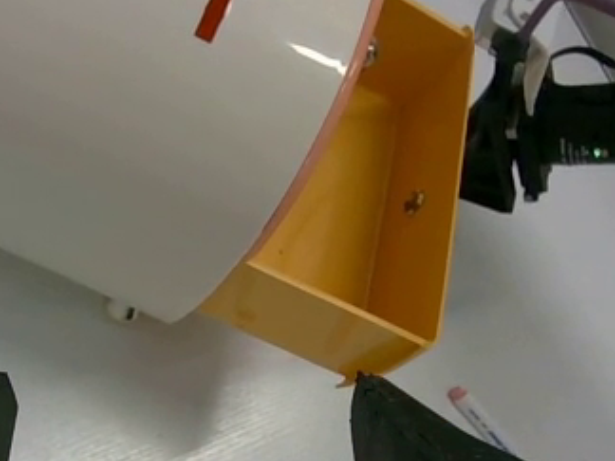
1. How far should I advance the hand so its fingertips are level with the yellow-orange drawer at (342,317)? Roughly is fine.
Roughly 5 in
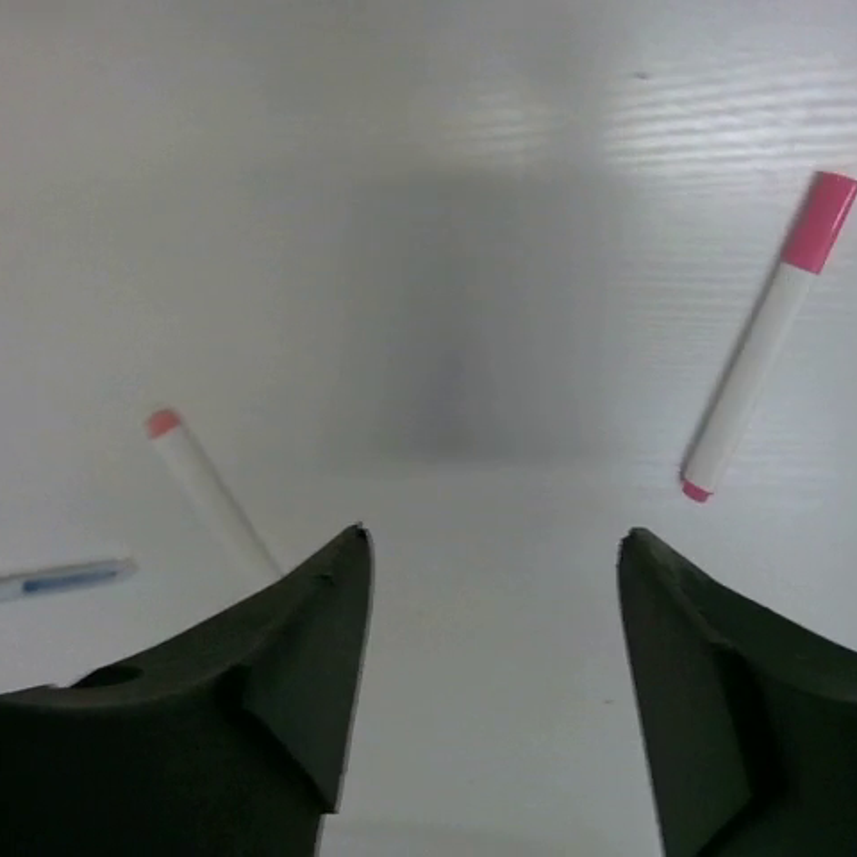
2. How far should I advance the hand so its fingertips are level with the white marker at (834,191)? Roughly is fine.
Roughly 5 in
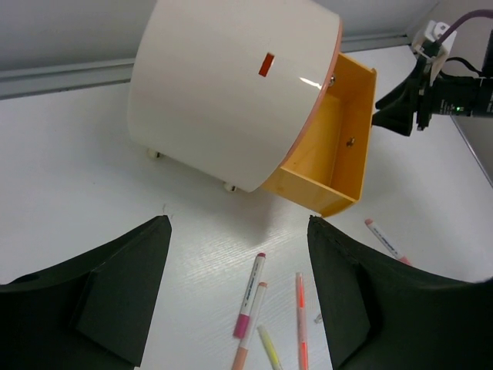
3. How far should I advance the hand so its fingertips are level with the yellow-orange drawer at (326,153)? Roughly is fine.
Roughly 10 in
